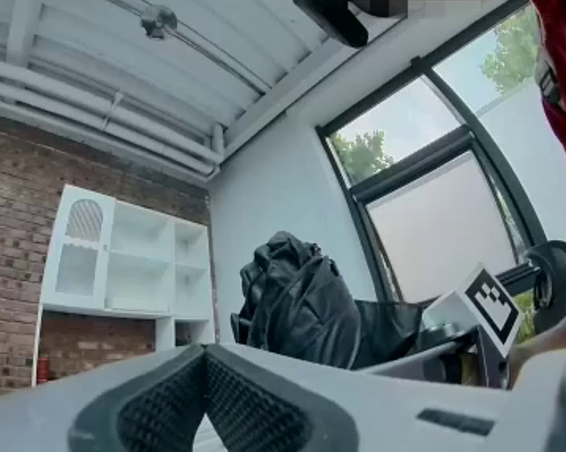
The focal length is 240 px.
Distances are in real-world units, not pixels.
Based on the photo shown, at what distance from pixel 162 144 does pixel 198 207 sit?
71.8 centimetres

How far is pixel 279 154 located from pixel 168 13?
1.244 m

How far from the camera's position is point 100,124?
125.5 cm

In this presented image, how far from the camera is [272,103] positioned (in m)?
1.860

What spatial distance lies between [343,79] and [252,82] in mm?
714

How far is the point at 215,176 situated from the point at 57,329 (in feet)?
6.326

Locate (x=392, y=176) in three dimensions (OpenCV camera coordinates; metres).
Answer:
(0.728, -0.318, 1.605)

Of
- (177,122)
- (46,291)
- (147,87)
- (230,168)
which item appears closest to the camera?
(46,291)

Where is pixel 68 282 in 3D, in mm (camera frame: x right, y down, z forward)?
(-952, 268, 777)

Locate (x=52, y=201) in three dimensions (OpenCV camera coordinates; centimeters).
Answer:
(-141.4, -17.1, 103.4)

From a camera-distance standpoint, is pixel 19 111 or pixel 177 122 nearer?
pixel 19 111

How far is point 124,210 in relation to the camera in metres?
1.225

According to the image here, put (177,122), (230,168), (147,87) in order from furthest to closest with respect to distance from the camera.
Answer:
(230,168), (177,122), (147,87)

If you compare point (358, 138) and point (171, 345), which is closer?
point (171, 345)

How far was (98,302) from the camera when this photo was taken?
0.864m

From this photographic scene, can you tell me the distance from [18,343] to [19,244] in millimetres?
573

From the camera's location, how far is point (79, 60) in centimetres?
109.4

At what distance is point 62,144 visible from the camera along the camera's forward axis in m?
1.196

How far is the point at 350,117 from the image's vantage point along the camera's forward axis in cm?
194.0

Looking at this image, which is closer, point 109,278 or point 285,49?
point 109,278

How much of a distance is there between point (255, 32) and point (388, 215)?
156.3 centimetres

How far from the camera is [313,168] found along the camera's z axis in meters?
1.700

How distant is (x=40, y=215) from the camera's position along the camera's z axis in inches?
37.02
